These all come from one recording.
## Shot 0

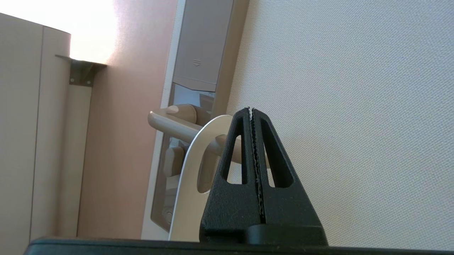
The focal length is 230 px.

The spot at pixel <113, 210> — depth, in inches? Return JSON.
{"estimate_in": 19.3}
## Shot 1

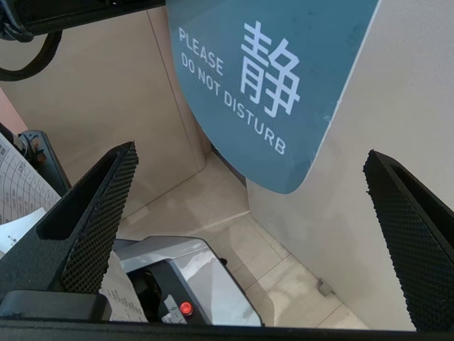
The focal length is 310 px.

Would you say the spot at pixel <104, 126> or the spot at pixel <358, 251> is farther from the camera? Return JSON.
{"estimate": "spot at pixel <104, 126>"}
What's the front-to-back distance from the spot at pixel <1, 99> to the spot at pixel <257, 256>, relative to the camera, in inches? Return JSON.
{"estimate_in": 10.4}
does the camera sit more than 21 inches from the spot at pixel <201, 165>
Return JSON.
{"estimate": true}
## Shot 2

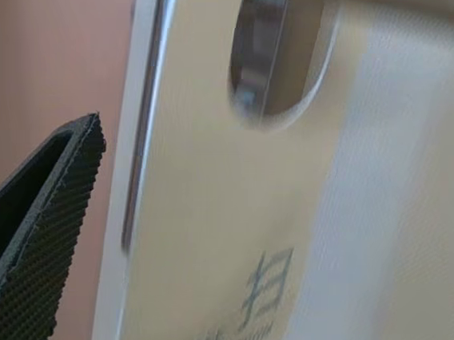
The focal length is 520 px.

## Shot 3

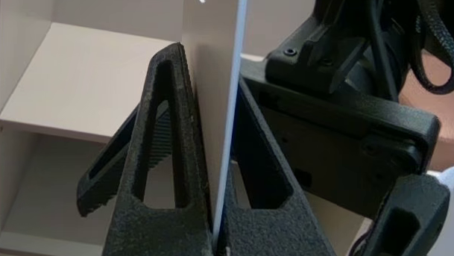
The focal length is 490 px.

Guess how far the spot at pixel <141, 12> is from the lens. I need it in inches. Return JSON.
{"estimate_in": 51.6}
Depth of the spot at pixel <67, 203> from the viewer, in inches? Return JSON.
{"estimate_in": 45.7}
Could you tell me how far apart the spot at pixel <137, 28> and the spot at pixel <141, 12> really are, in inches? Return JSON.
{"estimate_in": 2.0}
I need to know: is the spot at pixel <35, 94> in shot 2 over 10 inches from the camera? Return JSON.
{"estimate": true}
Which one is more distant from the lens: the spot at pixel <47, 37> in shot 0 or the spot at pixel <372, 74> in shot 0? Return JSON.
{"estimate": "spot at pixel <47, 37> in shot 0"}
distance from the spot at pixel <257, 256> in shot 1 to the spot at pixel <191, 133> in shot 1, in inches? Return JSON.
{"estimate_in": 17.7}
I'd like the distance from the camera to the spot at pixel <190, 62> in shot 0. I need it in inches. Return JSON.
{"estimate_in": 10.7}
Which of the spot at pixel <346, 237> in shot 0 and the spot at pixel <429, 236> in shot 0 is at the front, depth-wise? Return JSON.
{"estimate": "spot at pixel <429, 236> in shot 0"}
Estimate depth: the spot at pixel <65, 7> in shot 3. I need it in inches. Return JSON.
{"estimate_in": 49.7}
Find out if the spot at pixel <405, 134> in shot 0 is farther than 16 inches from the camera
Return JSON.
{"estimate": false}
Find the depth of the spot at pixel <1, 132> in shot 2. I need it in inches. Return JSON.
{"estimate_in": 19.0}
